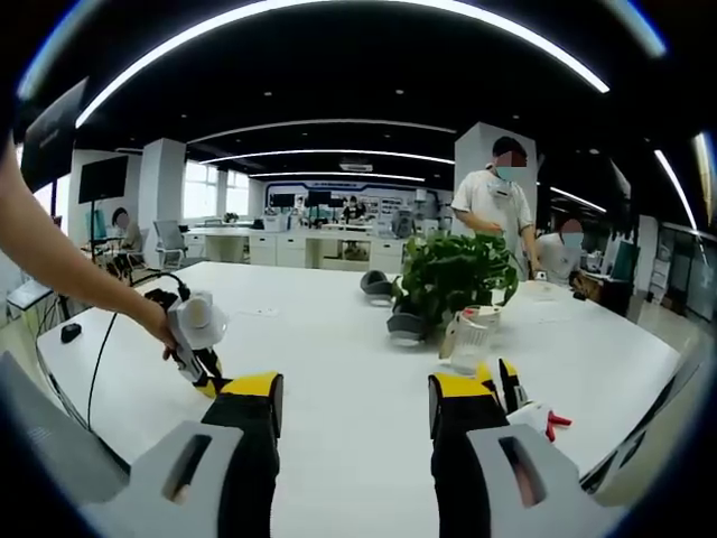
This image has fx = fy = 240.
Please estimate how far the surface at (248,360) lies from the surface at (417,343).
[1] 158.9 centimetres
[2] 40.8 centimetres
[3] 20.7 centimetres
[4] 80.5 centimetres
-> 2
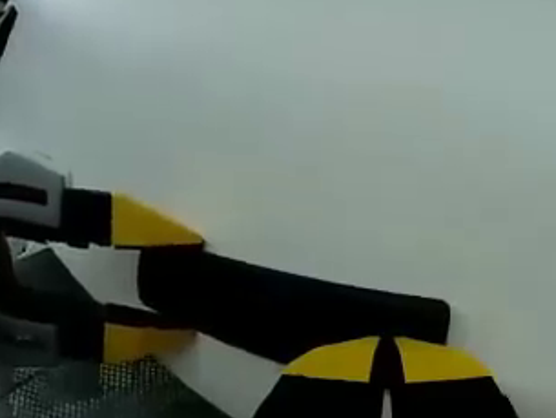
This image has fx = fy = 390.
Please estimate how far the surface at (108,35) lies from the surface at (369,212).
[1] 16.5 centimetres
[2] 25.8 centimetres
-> 2
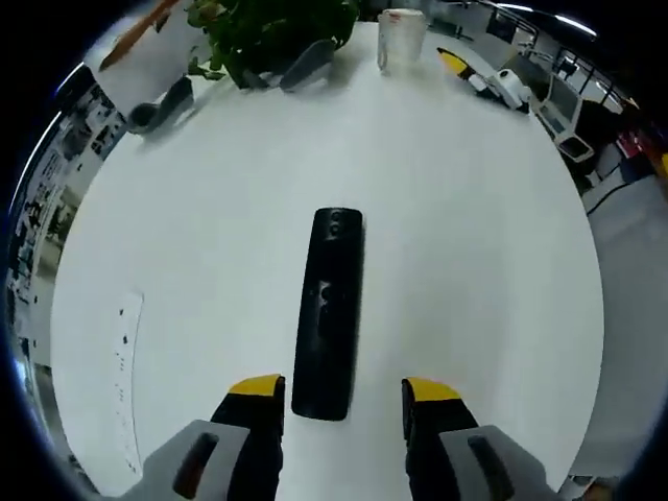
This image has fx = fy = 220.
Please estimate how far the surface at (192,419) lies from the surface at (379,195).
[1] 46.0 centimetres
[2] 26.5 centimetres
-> 2
